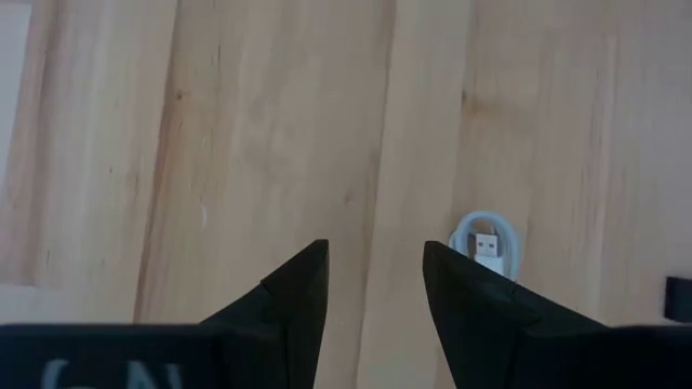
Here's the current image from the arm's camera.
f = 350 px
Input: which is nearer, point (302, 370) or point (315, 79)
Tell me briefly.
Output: Comparing how far point (302, 370) and point (315, 79) are from the camera, the nearer is point (302, 370).
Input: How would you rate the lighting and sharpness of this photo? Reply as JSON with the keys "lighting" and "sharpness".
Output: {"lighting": "soft and fairly even, slightly dim", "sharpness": "somewhat soft, but the main shapes are clear"}
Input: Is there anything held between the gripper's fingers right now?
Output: No, nothing is held
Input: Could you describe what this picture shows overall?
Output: The view looks down on a light wooden surface with visible grain, with two black gripper fingers reaching in from the bottom. A coiled whitish cable with a USB plug lies on the wood near the right finger. Part of a small black object shows at the right edge.
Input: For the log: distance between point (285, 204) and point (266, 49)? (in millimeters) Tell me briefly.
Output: distance from point (285, 204) to point (266, 49) is roughly 102 mm
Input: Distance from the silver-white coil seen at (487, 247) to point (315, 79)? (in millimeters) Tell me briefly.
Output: Measured in 3D, the distance from point (315, 79) to the silver-white coil seen at (487, 247) is 150 mm.
